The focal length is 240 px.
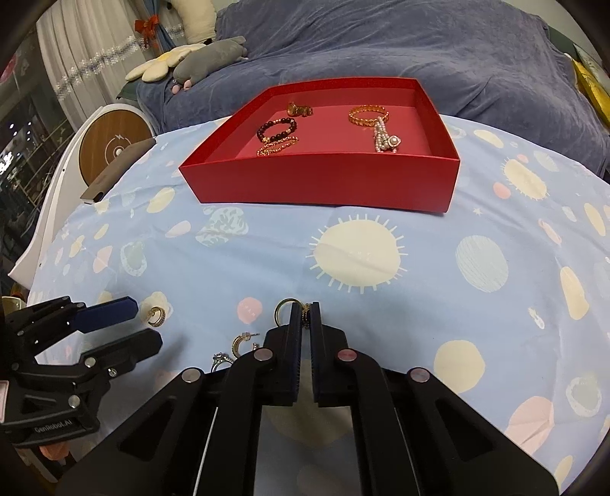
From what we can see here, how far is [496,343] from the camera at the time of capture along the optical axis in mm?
99

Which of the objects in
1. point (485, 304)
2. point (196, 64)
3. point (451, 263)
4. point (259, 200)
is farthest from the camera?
point (196, 64)

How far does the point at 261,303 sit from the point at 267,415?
72mm

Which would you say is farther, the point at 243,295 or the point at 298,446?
the point at 243,295

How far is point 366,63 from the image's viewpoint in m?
0.56

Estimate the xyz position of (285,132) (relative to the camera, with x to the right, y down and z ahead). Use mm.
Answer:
(-26, -151, 281)

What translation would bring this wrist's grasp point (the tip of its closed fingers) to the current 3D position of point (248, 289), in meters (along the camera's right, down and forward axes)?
(-0.041, -0.008, 0.029)

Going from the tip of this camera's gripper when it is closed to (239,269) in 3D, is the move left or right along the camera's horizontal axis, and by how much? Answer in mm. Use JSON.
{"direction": "left", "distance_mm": 49}

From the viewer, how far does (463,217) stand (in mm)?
157

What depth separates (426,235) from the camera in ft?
0.51

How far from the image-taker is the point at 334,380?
7.0 cm

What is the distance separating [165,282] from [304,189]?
0.14m

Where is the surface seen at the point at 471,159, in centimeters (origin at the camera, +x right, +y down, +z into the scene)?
(18.1, -9.6, 19.5)

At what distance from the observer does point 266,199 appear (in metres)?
0.20

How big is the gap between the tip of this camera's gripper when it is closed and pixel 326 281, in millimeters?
29

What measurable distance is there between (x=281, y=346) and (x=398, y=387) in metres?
0.05

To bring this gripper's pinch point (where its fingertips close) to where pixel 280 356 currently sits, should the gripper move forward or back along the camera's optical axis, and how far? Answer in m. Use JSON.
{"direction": "back", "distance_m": 0.049}

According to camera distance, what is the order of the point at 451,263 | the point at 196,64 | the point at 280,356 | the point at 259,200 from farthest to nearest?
the point at 196,64 > the point at 259,200 > the point at 451,263 > the point at 280,356

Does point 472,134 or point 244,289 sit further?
point 472,134

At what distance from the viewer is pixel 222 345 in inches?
5.36

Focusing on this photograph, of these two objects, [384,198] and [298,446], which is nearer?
[298,446]

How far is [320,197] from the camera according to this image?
0.18 m

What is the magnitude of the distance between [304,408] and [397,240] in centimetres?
12.4

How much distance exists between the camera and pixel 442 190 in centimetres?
14.1

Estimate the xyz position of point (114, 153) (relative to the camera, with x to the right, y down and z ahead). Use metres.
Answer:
(-0.907, -0.448, 0.776)

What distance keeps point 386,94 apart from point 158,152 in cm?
43.0

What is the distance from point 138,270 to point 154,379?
116 millimetres
